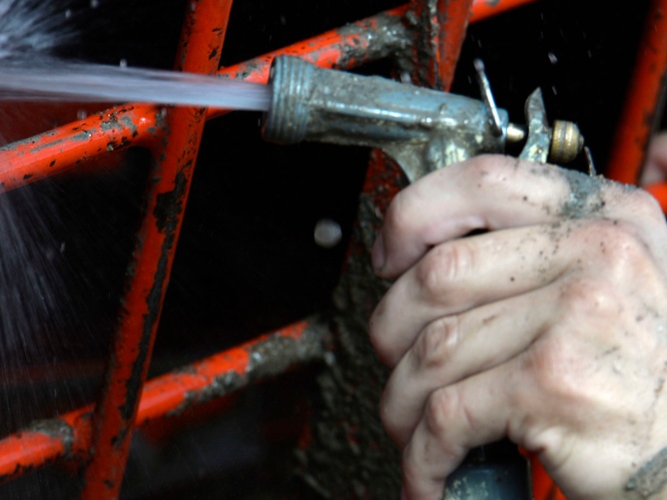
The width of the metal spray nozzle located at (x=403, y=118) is 2.7cm.
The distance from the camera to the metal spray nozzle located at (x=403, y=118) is 66.1cm.
